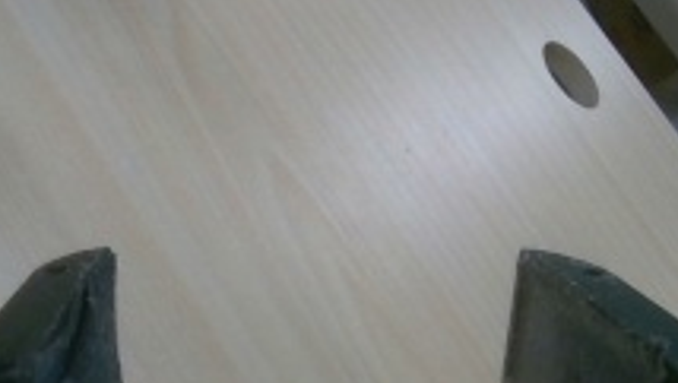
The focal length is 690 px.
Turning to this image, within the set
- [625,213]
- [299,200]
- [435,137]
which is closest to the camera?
[299,200]

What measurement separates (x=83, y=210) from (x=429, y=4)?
0.253 meters

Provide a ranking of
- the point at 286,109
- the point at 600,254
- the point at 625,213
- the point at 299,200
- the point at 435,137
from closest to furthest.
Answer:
the point at 299,200, the point at 286,109, the point at 435,137, the point at 600,254, the point at 625,213

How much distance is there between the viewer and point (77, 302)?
0.081 metres

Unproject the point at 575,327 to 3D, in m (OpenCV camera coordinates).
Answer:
(0.030, 0.018, 0.093)

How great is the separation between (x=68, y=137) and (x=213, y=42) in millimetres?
84

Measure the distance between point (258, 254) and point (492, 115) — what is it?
18.8cm

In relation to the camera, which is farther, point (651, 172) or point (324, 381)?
point (651, 172)

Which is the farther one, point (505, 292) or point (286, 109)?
point (505, 292)

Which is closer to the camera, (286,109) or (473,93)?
(286,109)

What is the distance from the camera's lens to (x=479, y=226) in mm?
326

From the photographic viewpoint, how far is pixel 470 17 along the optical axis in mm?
420

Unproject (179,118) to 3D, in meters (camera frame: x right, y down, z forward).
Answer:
(-0.058, -0.026, 0.248)

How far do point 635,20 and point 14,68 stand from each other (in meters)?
2.493

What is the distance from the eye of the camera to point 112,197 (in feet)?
0.705

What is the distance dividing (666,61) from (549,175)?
2.223 metres

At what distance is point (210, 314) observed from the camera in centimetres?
21.6

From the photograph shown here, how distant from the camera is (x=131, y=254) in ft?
0.685

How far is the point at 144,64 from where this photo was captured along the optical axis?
0.821 feet

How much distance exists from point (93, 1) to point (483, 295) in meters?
0.198

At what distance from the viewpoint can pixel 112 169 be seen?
220 millimetres

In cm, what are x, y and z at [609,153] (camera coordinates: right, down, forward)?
(16.1, -2.2, 44.3)

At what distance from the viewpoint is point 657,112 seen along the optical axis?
1.699ft
